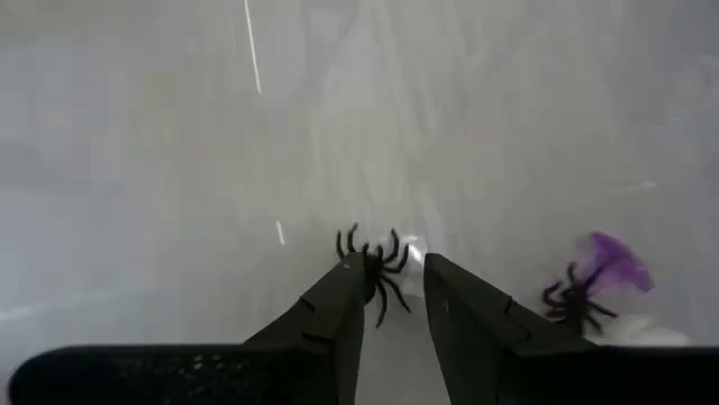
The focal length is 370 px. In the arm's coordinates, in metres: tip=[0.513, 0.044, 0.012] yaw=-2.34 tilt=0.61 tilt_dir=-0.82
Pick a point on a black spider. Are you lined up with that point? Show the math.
Black spider: at (374, 267)
Going straight down, the gripper lands at: (392, 272)
Gap right in the picture ≈ -0.006 m
Gap up in the picture ≈ 0.002 m
Picture right, in the arm's axes = (cos(yaw), sin(yaw)) = (cos(-2.34), sin(-2.34)) = (-0.696, -0.718)
Picture up, in the arm's axes = (-sin(yaw), cos(yaw)) = (0.718, -0.696)
Move = gap right × picture right + gap up × picture up = -0.006 × (-0.696, -0.718) + 0.002 × (0.718, -0.696) = (0.006, 0.003) m
Goal = tip + move = (0.513, 0.044) + (0.006, 0.003) = (0.519, 0.047) m
Distance to move = √(0.006² + 0.003²) = 0.007 m
Lined up (within 0.02 m)? 0.007 < 0.02, so yes
